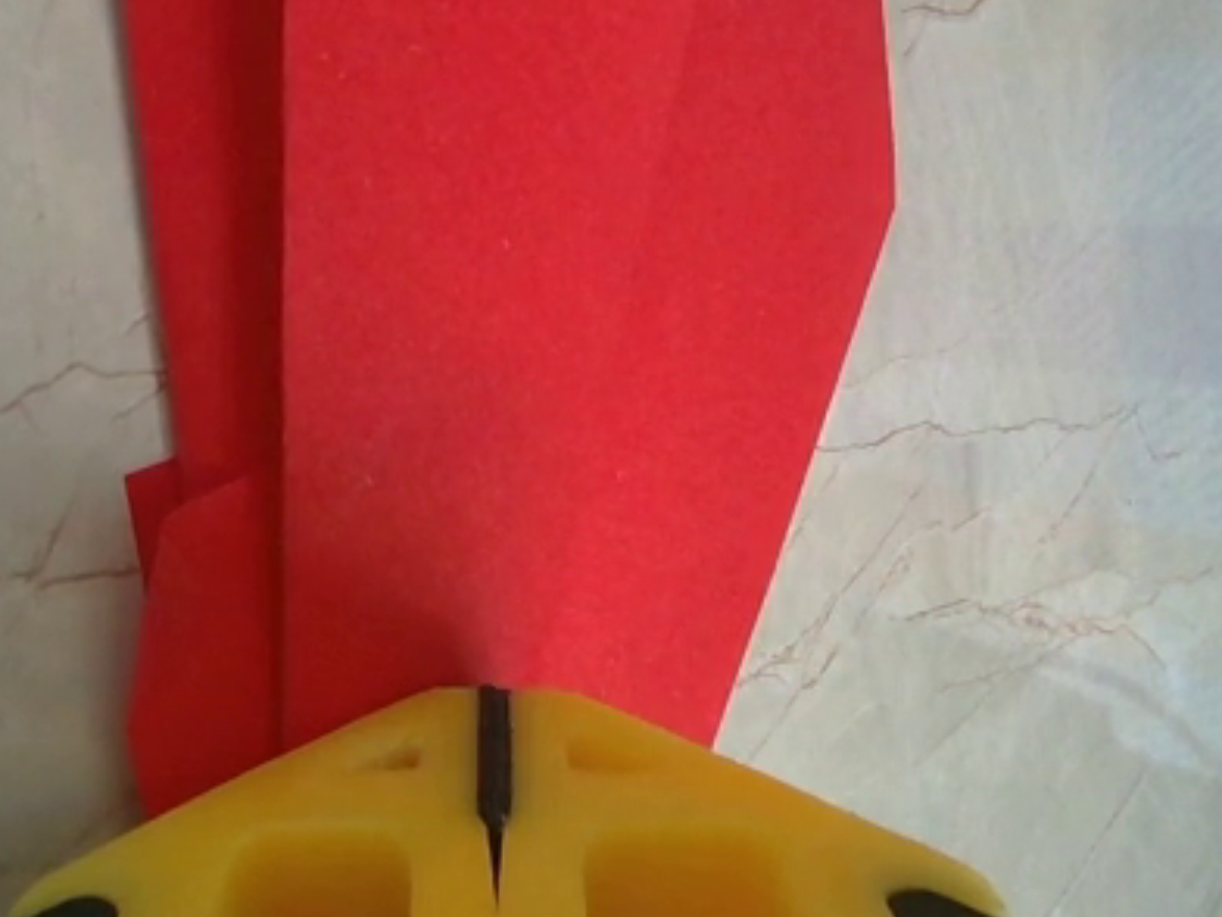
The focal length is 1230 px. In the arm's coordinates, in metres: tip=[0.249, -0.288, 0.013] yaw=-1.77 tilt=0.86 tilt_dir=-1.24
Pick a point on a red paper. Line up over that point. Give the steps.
Red paper: at (587, 107)
Spot straight below the gripper: (446, 743)
Offset right in the picture ~ 0.011 m
Offset up in the picture ~ 0.049 m
Picture right, in the arm's axes = (cos(yaw), sin(yaw)) = (cos(-1.77), sin(-1.77)) = (-0.198, -0.980)
Picture up, in the arm's axes = (-sin(yaw), cos(yaw)) = (0.980, -0.198)
Move = offset right * picture right + offset up * picture up = 0.011 * (-0.198, -0.980) + 0.049 * (0.980, -0.198) = (0.046, -0.020) m
New position = tip + move = (0.249, -0.288) + (0.046, -0.020) = (0.295, -0.308) m
Distance to move = sqrt(0.046**2 + (-0.020)**2) = 0.050 m
Lined up before moving (within 0.02 m)? 0.050 >= 0.02, so no
